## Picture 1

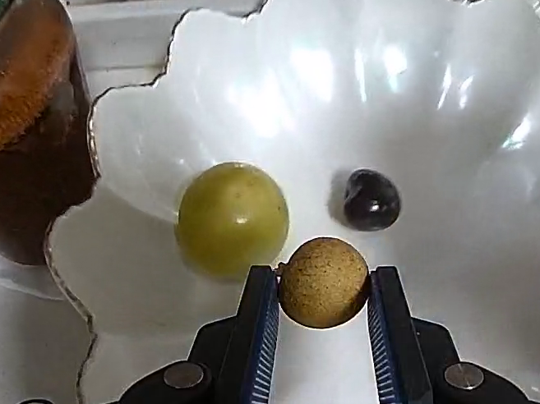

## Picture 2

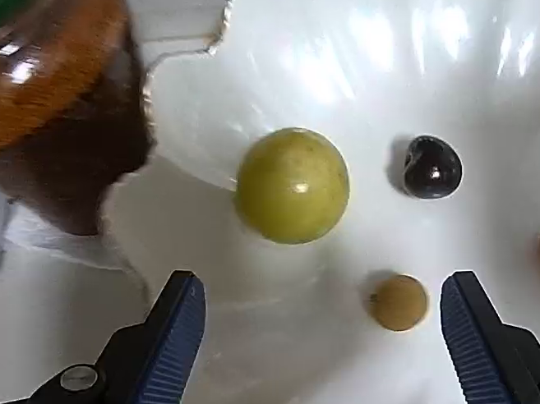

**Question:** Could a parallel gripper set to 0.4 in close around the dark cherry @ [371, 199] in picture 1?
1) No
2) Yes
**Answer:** 1

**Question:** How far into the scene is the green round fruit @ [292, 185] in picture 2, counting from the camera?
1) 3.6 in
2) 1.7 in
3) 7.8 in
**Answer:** 3

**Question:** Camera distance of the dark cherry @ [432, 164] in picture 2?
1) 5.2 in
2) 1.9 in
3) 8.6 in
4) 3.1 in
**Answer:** 3

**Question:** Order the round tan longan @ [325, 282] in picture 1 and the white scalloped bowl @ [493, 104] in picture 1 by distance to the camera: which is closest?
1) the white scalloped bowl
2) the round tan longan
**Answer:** 2

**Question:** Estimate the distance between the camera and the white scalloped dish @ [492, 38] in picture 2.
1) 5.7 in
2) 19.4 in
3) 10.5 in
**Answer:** 3

